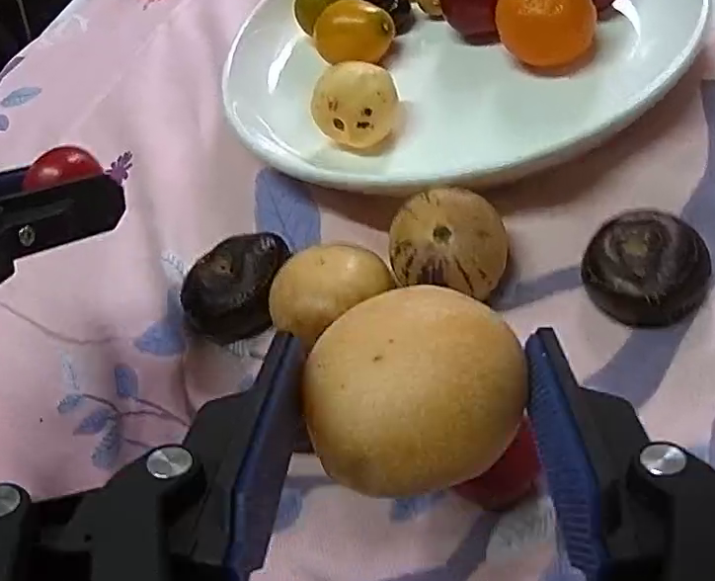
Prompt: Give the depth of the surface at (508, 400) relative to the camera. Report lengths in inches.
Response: 4.2

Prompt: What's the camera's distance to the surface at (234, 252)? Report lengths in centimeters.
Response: 24.5

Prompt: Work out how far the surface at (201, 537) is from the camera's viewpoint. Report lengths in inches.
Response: 2.8

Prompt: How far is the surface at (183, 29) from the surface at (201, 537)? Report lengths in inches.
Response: 17.6

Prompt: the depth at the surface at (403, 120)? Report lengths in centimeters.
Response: 27.9

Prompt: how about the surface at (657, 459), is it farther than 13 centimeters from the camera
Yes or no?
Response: No.

